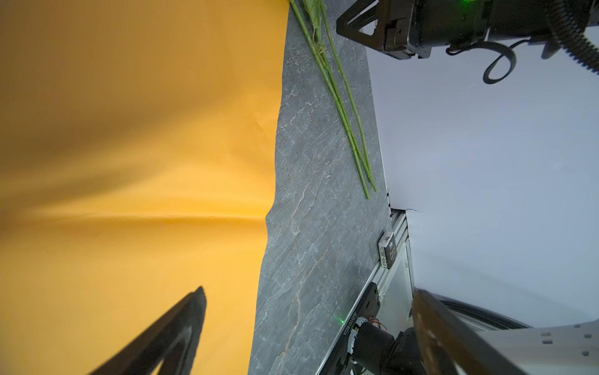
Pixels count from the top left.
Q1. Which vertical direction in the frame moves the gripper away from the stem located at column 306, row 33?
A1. down

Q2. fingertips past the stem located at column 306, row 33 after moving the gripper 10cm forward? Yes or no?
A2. no

